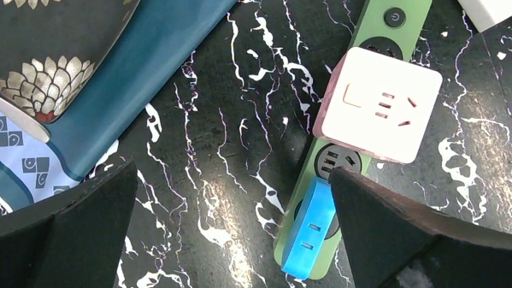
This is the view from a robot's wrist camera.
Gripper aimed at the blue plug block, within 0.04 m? no
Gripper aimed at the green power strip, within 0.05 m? no
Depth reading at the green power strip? From where the picture was taken, the green power strip is about 0.260 m away.
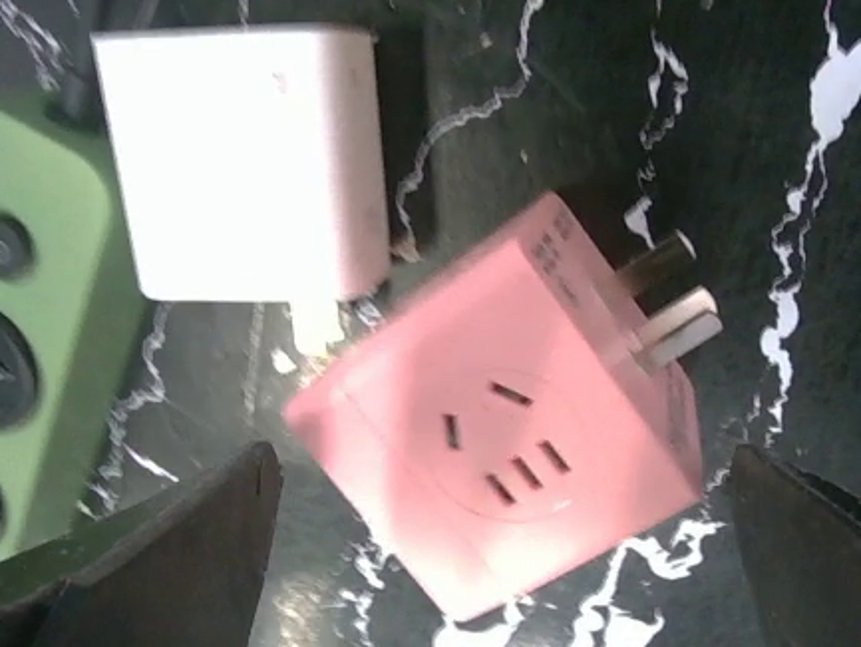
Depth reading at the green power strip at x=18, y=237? From where the picture was taken, the green power strip is about 0.178 m away.
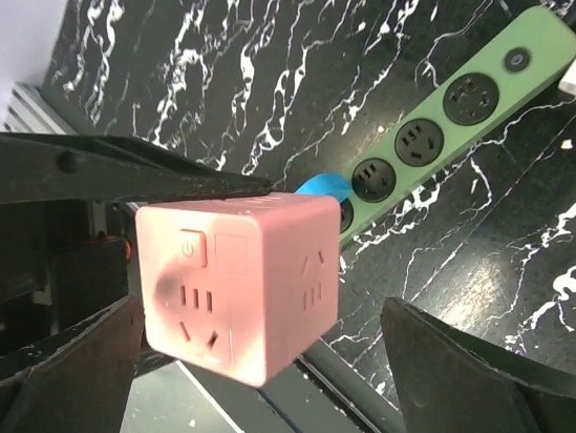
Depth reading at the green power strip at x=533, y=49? From where the picture was taken, the green power strip is about 0.269 m away.
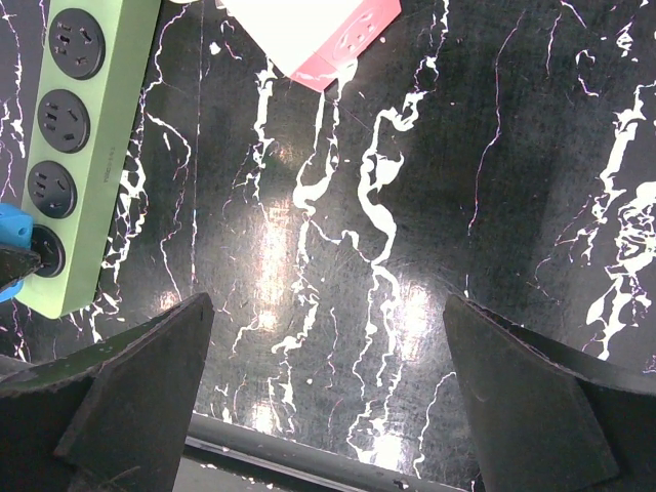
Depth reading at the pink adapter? From where the picture was taken, the pink adapter is about 0.166 m away.
